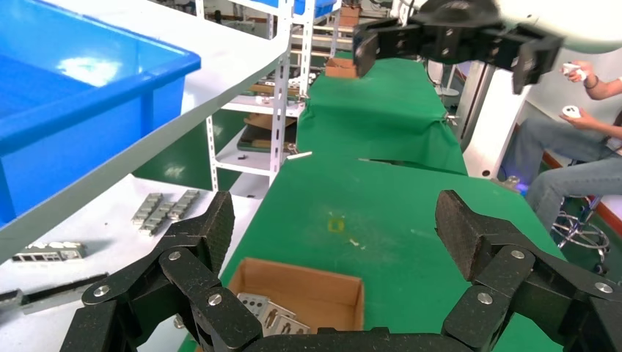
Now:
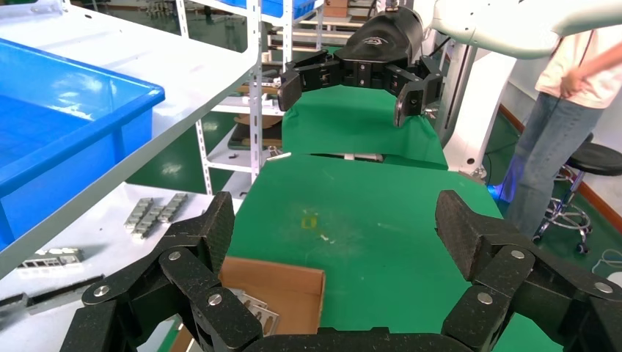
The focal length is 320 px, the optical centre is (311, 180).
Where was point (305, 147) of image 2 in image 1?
[322, 149]
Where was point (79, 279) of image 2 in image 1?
[81, 276]
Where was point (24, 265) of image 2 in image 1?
[21, 258]
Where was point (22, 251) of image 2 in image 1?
[23, 233]
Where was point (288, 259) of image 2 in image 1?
[316, 265]
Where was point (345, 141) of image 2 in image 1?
[362, 146]
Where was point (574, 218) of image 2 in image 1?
[592, 236]
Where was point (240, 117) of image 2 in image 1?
[250, 118]
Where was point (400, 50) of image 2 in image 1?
[491, 15]
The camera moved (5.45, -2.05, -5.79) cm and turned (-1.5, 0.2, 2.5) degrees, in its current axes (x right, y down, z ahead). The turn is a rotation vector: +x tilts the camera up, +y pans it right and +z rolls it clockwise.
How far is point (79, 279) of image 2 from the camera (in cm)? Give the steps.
Match in image 1: (81, 276)
Lens distortion: small
Corrected for the turn = (81, 276) rotated by (1.5, -0.2, -2.5) degrees = (85, 277)
Shift in x = 85 - 79 = 6 px, too small to triangulate
Depth ≈ 68.2 cm
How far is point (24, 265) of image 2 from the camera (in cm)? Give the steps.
Match in image 1: (21, 258)
Lens distortion: small
Corrected for the turn = (21, 258) rotated by (1.5, -0.2, -2.5) degrees = (24, 262)
Shift in y = 262 - 265 = -3 px, too small to triangulate
Depth ≈ 69.2 cm
